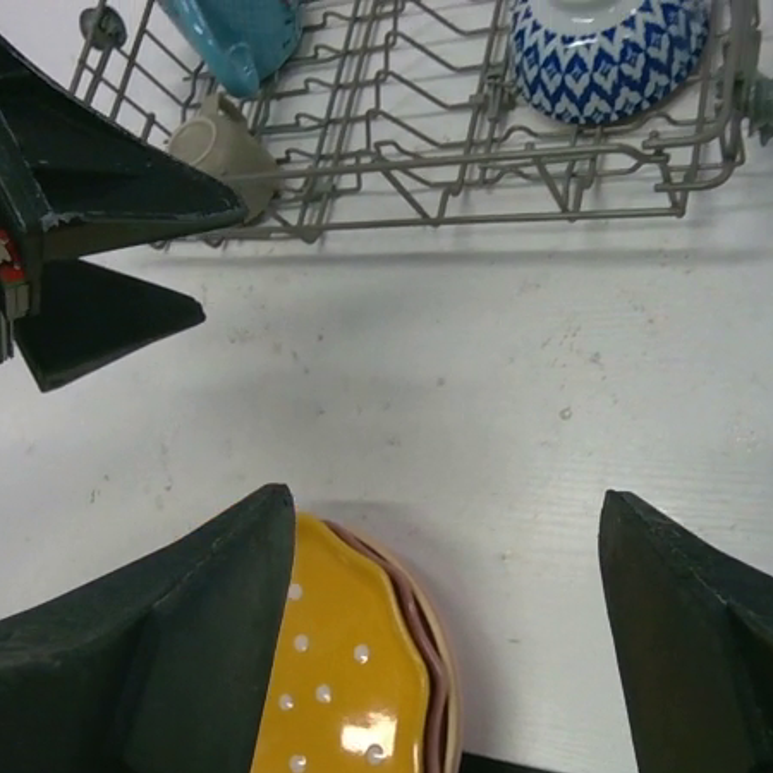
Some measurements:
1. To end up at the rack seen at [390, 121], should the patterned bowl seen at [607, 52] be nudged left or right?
left
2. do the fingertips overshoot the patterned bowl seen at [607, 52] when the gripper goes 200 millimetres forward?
no
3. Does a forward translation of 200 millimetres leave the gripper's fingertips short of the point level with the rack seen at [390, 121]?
yes
